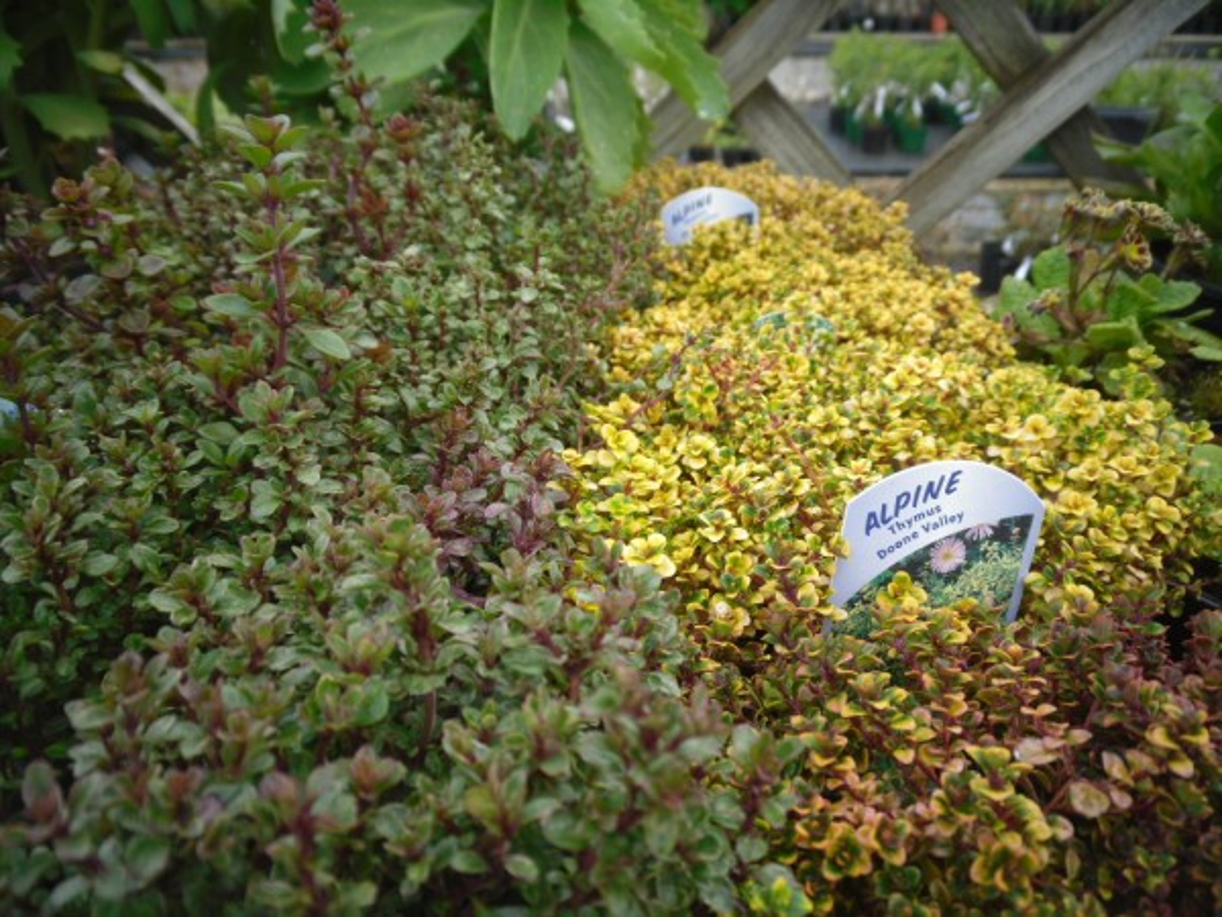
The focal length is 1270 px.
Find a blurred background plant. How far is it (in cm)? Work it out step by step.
Pixel: (1113, 294)
Opposite edges: (1003, 294), (1198, 294)
Size in the image = 1198 - 1003 = 195 px
Real size: about 11.4 cm
Distance from the camera = focal length * real size / size in the image = 1270 * 11.4 / 195 = 74.2 cm
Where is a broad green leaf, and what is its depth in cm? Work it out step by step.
Pixel: (603, 106)
Opposite edges: (583, 25), (620, 186)
Size in the image = sqrt((620 - 583)^2 + (186 - 25)^2) = 165 px
Real size: about 10.3 cm
Distance from the camera = focal length * real size / size in the image = 1270 * 10.3 / 165 = 79.3 cm
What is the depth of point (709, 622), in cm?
53.6
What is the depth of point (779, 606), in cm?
51.7
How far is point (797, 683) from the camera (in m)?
0.503
